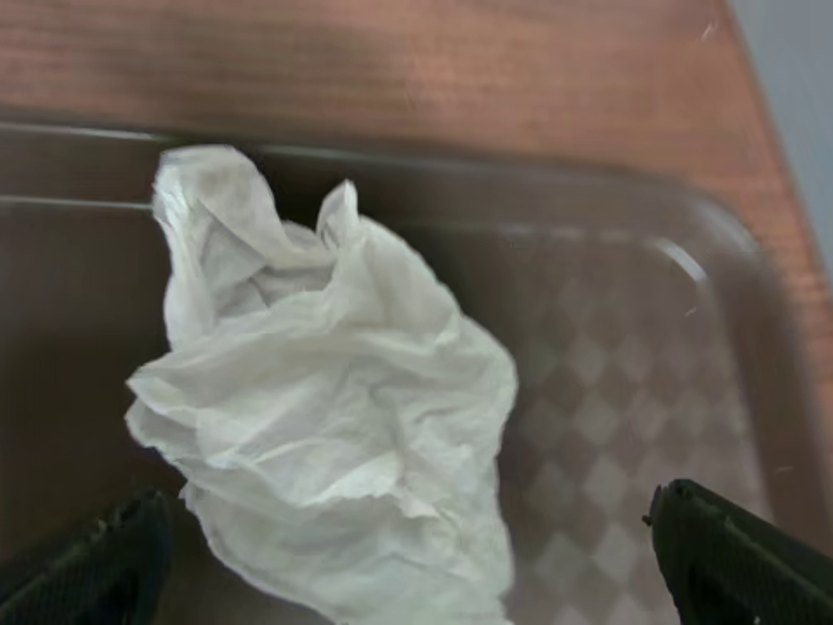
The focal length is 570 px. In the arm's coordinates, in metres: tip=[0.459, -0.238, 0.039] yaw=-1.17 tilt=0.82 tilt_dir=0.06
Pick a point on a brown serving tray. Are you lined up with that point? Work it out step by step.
Brown serving tray: pixel (632, 400)
Where the gripper would land, going straight down: (381, 510)
Gap right in the picture ≈ 0.089 m
Gap up in the picture ≈ 0.030 m
Picture right, in the arm's axes = (cos(yaw), sin(yaw)) = (cos(-1.17), sin(-1.17)) = (0.390, -0.921)
Picture up, in the arm's axes = (-sin(yaw), cos(yaw)) = (0.921, 0.390)
Move = gap right * picture right + gap up * picture up = 0.089 * (0.390, -0.921) + 0.030 * (0.921, 0.390) = (0.062, -0.070) m
Target = tip + move = (0.459, -0.238) + (0.062, -0.070) = (0.521, -0.308) m
Distance to move = sqrt(0.062^2 + (-0.070)^2) = 0.094 m
Lined up (within 0.02 m)? 0.094 >= 0.02, so no
